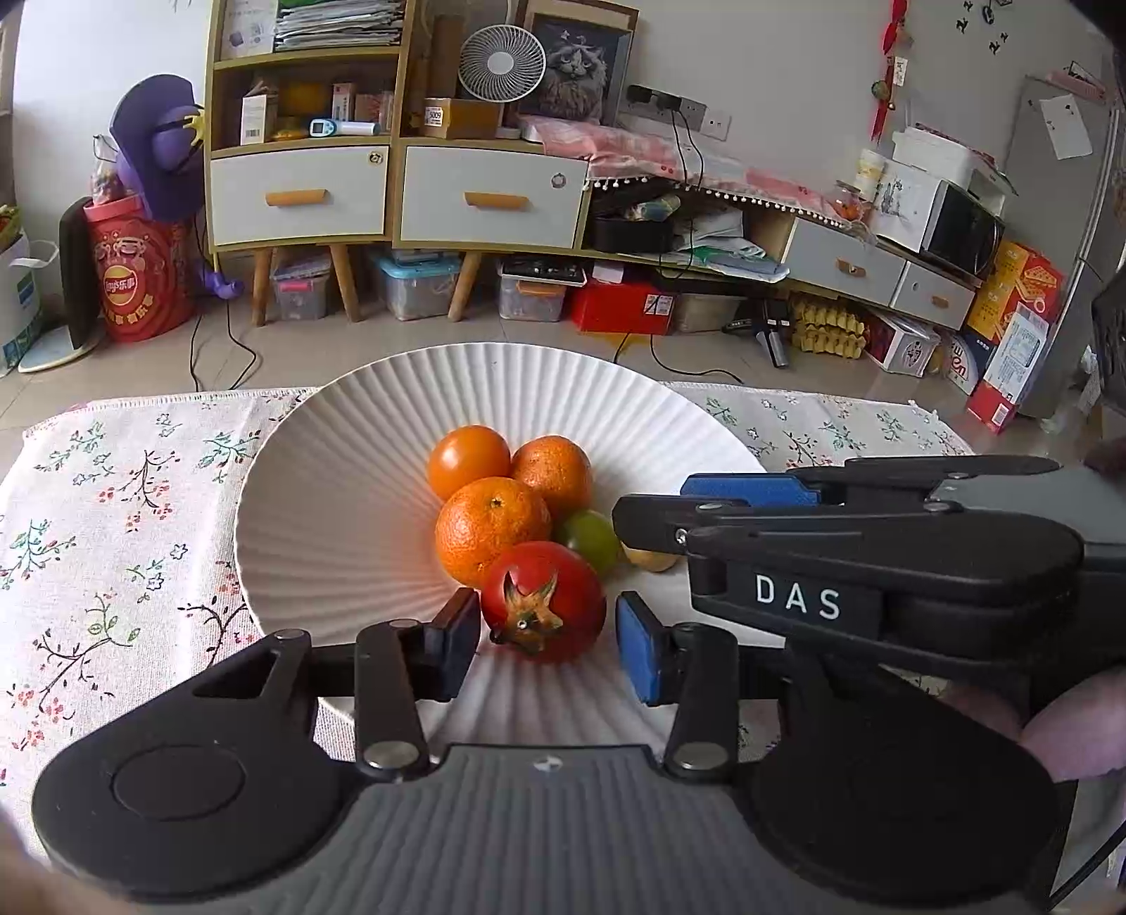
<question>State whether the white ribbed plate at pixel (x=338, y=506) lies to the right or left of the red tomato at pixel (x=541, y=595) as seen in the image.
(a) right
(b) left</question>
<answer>b</answer>
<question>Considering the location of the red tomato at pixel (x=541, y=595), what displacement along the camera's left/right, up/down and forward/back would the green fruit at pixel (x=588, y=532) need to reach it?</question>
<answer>left 0.7 inches, down 0.5 inches, back 2.1 inches</answer>
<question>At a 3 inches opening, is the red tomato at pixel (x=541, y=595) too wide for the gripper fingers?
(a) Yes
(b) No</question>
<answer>b</answer>
